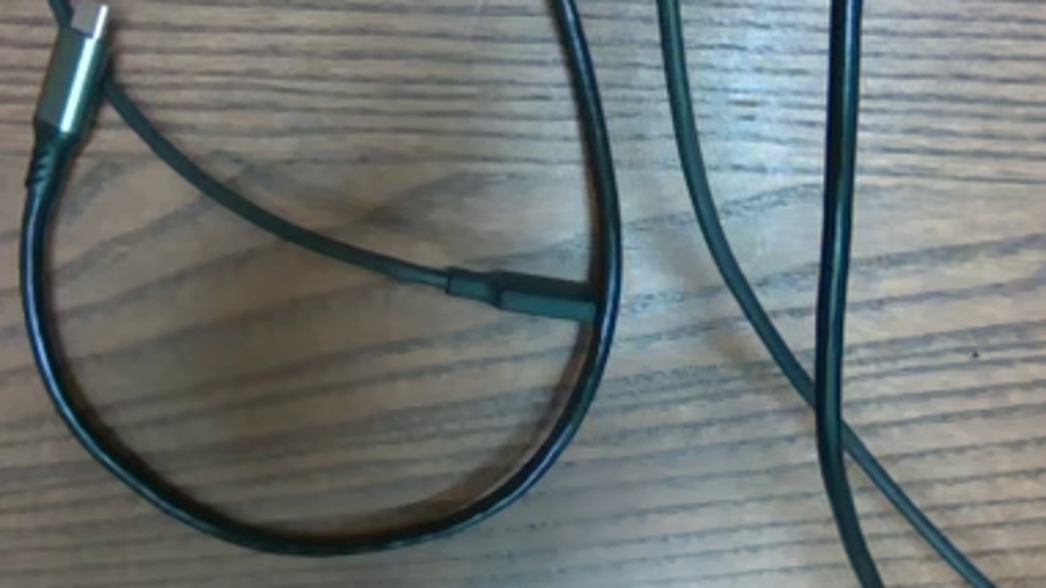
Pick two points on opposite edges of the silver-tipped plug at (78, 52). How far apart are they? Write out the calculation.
Real size ≈ 2.9 cm
Edges: (59, 134), (90, 6)
Apparent size = √((90 - 59)² + (134 - 6)²) = 132 px
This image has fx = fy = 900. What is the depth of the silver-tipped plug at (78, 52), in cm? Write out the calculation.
Depth = focal length · real size / apparent size = 900 · 2.9 / 132 = 19.8 cm
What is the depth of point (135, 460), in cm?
22.1
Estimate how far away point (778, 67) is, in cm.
20.6
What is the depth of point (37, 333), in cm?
20.8
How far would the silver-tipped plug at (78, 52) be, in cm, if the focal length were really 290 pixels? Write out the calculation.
Depth = focal length · real size / apparent size = 290 · 2.9 / 132 = 6.4 cm
